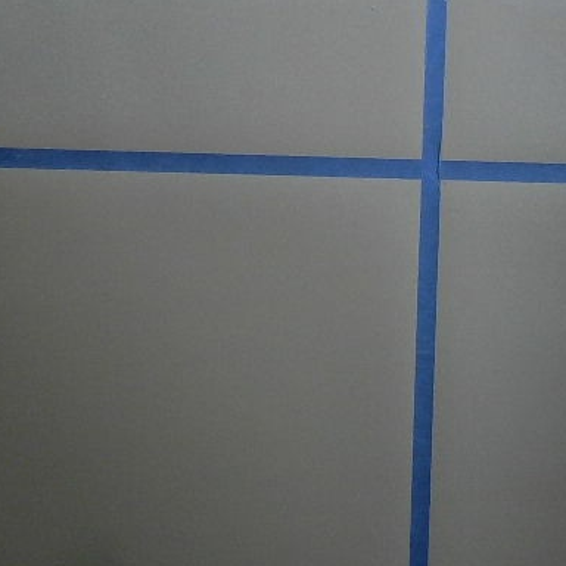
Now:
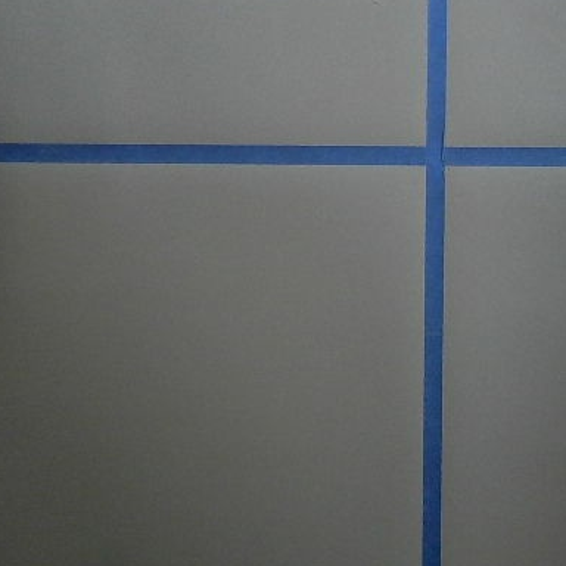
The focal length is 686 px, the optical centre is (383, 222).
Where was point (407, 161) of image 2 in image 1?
[402, 174]
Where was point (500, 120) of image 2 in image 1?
[498, 134]
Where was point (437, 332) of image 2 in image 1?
[428, 350]
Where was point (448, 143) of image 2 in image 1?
[445, 157]
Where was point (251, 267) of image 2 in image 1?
[238, 280]
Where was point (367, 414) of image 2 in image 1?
[356, 433]
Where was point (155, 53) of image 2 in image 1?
[140, 56]
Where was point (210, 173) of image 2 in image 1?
[196, 182]
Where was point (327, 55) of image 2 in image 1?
[321, 62]
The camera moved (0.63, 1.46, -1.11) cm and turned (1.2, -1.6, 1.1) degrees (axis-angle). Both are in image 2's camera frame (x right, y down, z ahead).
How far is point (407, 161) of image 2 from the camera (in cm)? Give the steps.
Same point in image 1: (402, 174)
Lens distortion: small
Without the rotation = (402, 174) rotated by (-1.2, 1.6, -1.1) degrees = (420, 188)
Shift in y = 188 - 161 = 27 px
Pixels from centre = 188 - 222 = -34 px
Depth = (focal length × move down - pixels from centre × move ahead) / shift = (686 × 1.46 - (-34) × (-1.11)) / 27 = (1001.56 - 37.74) / 27 = 963.82 / 27 = 35.7 cm
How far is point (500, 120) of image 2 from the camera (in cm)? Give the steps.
Same point in image 1: (498, 134)
Lens distortion: small
Without the rotation = (498, 134) rotated by (-1.2, 1.6, -1.1) degrees = (516, 146)
Shift in y = 146 - 120 = 26 px
Pixels from centre = 146 - 222 = -76 px
Depth = (focal length × move down - pixels from centre × move ahead) / shift = (686 × 1.46 - (-76) × (-1.11)) / 26 = (1001.56 - 84.36) / 26 = 917.2 / 26 = 35.3 cm
